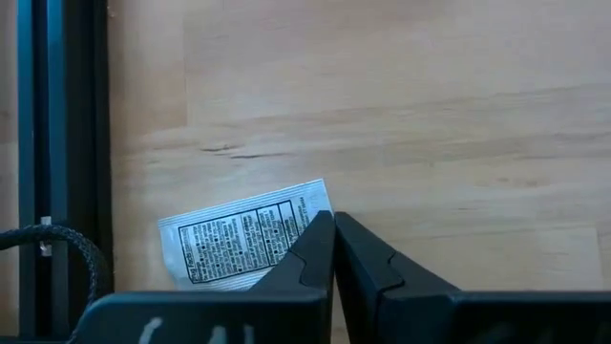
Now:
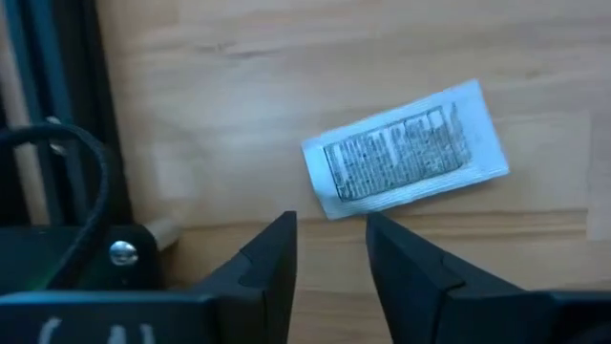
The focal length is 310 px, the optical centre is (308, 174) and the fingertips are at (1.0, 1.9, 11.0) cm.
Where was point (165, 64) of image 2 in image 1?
[168, 161]
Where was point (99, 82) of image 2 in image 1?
[100, 179]
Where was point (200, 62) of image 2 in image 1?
[204, 162]
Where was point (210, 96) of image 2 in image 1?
[211, 195]
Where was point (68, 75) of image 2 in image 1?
[70, 174]
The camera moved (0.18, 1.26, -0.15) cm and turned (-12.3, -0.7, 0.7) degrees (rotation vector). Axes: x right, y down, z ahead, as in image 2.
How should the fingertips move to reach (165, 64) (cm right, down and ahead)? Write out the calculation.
Same point in image 1: (168, 161)
Lens distortion: small
Without the rotation = (168, 161) rotated by (12.3, 0.7, -0.7) degrees = (168, 95)
Disparity in y = 95 − 64 = 31 px
Pixels from centre = 95 − 174 = -79 px
Depth = (focal length × move down − pixels from centre × move ahead) ÷ disparity = (310 × 1.26 − (-79) × (-0.15)) ÷ 31 = (390.6 − 11.85) ÷ 31 = 378.75 ÷ 31 = 12.2 cm
Right of the camera = (x − centre x) × depth ÷ focal length = (165 − 308) × 12.2 ÷ 310 = -5.6 cm
Down from the camera = (y − centre y) × depth ÷ focal length = (64 − 174) × 12.2 ÷ 310 = -4.3 cm
From the fingertips = (right, down, depth) − fingertips = (-5.6, -4.3, 12.2) − (1.0, 1.9, 11.0) = (-6.6, -6.2, 1.2) cm
Is that point where the fingertips would close? no
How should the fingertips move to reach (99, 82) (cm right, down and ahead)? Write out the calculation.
Same point in image 1: (100, 179)
Lens distortion: small
Without the rotation = (100, 179) rotated by (12.3, 0.7, -0.7) degrees = (101, 114)
Disparity in y = 114 − 82 = 32 px
Pixels from centre = 114 − 174 = -60 px
Depth = (focal length × move down − pixels from centre × move ahead) ÷ disparity = (310 × 1.26 − (-60) × (-0.15)) ÷ 32 = (390.6 − 9) ÷ 32 = 381.6 ÷ 32 = 11.9 cm
Right of the camera = (x − centre x) × depth ÷ focal length = (99 − 308) × 11.9 ÷ 310 = -8.0 cm
Down from the camera = (y − centre y) × depth ÷ focal length = (82 − 174) × 11.9 ÷ 310 = -3.5 cm
From the fingertips = (right, down, depth) − fingertips = (-8.0, -3.5, 11.9) − (1.0, 1.9, 11.0) = (-9.0, -5.4, 0.9) cm
Is that point where the fingertips would close? no
